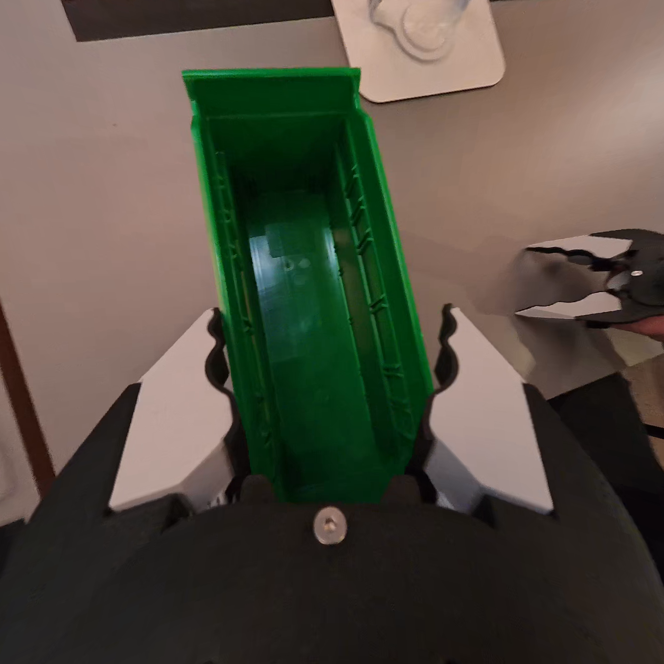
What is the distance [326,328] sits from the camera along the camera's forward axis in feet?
0.825

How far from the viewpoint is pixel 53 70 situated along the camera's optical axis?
1.000 ft

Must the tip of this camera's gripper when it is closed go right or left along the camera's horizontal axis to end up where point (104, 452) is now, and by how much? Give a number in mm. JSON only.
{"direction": "left", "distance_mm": 53}

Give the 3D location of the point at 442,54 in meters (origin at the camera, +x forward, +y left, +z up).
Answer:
(0.377, -0.149, 0.376)

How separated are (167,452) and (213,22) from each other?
494mm

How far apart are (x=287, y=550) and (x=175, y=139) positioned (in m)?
0.419

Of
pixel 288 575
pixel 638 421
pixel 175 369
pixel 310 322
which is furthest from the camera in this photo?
pixel 638 421

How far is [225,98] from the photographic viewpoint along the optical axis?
0.587ft

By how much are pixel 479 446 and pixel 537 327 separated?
0.423 metres

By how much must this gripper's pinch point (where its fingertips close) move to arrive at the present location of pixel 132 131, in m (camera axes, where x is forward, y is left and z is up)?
(0.165, 0.227, 0.213)

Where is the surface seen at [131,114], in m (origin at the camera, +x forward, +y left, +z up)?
(0.317, 0.228, 0.247)

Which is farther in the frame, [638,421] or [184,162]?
[638,421]

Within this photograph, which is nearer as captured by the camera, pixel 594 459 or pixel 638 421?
pixel 594 459

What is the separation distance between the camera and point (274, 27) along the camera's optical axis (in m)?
0.348

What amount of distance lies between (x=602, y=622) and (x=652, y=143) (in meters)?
0.709

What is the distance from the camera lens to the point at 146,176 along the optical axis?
317mm

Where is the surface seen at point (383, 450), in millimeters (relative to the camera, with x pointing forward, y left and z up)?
(230, -43, -98)

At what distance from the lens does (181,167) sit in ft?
1.064

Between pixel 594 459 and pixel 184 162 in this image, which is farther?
pixel 594 459

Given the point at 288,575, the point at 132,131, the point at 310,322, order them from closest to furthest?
the point at 288,575 → the point at 310,322 → the point at 132,131

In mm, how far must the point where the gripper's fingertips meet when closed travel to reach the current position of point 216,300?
221

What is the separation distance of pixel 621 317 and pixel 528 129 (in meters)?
0.297

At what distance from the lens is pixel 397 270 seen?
17.5 cm

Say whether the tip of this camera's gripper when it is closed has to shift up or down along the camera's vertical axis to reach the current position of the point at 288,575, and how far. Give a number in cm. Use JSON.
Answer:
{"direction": "down", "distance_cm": 5.3}

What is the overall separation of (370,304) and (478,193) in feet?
0.995

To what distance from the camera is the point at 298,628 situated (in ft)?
0.127

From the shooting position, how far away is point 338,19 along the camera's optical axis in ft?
1.174
